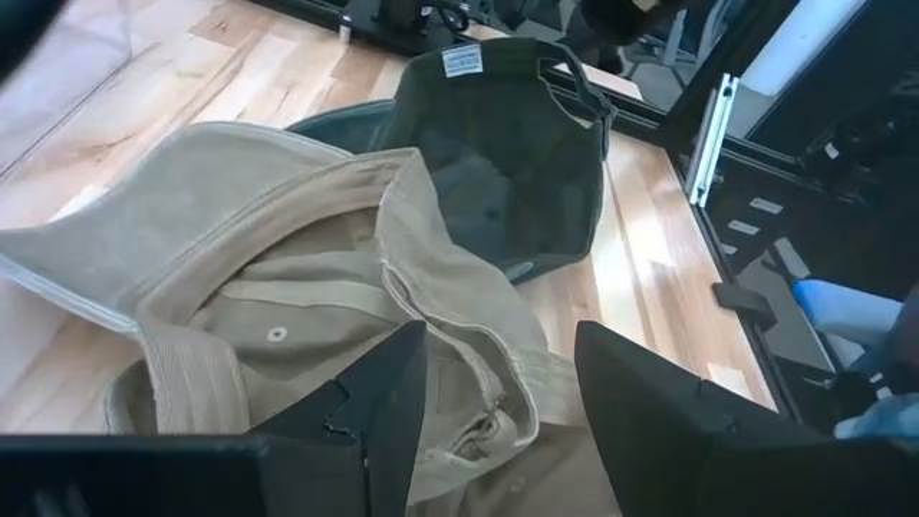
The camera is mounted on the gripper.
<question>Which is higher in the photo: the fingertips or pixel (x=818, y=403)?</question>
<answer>the fingertips</answer>
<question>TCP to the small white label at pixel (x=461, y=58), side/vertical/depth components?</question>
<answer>1.2 cm left, 8.3 cm up, 30.9 cm forward</answer>
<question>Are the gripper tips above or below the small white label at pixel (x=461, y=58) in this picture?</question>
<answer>below</answer>
